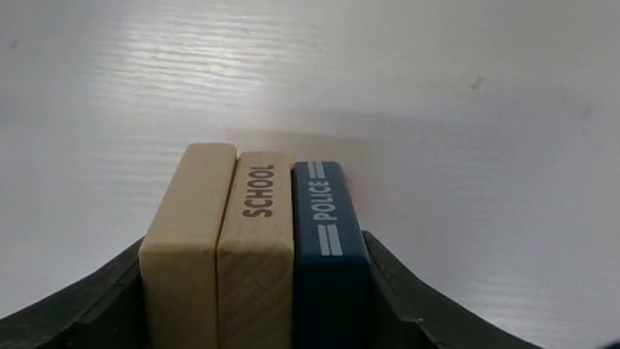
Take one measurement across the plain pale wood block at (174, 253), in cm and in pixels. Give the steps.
Physical size ≈ 1.5 cm
Endpoints: (139, 250), (215, 257)
Apparent size = sqrt((215 - 139)^2 + (257 - 250)^2) = 76 px
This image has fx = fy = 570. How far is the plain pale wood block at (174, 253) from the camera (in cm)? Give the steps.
Distance from the camera = focal length * physical size / apparent size = 570 * 1.5 / 76 = 11.2 cm
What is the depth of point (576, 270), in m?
0.248
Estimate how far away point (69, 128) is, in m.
0.257
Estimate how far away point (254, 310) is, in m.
0.110
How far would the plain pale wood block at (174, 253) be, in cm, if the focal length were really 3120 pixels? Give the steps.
Distance from the camera = focal length * physical size / apparent size = 3120 * 1.5 / 76 = 61.6 cm
